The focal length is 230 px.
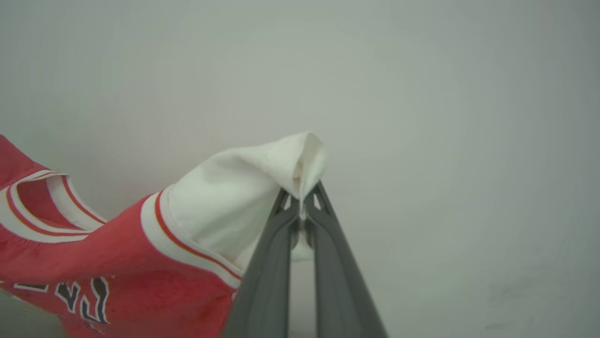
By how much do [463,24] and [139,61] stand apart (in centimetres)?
38.9

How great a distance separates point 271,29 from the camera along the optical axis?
10.36 inches

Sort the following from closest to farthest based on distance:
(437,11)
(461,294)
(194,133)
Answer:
(437,11) → (194,133) → (461,294)

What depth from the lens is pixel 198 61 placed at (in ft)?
0.913

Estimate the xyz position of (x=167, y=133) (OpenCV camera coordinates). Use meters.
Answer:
(-0.180, -0.045, 0.311)

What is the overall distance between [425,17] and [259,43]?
0.190m

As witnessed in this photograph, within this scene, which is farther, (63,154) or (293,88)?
(63,154)

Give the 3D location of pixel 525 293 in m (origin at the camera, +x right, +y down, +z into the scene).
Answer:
(0.393, 0.222, 0.371)

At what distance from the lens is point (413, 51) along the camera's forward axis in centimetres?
26.3

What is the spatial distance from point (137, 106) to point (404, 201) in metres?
0.389

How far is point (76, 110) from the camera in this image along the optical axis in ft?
1.011

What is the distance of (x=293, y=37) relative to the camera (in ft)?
0.868

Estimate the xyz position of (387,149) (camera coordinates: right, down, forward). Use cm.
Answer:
(11.7, -2.2, 30.1)

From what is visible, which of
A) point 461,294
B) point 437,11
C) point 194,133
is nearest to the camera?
point 437,11

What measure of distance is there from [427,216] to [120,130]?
1.493 ft

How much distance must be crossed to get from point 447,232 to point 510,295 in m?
0.191

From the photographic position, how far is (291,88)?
0.283 m

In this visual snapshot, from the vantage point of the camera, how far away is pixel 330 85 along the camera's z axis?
279 mm

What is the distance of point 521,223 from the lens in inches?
12.79

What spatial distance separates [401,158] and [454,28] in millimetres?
160

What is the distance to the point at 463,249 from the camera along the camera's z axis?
34.5cm

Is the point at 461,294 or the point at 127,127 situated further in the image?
the point at 461,294

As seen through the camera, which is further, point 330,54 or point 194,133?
point 194,133
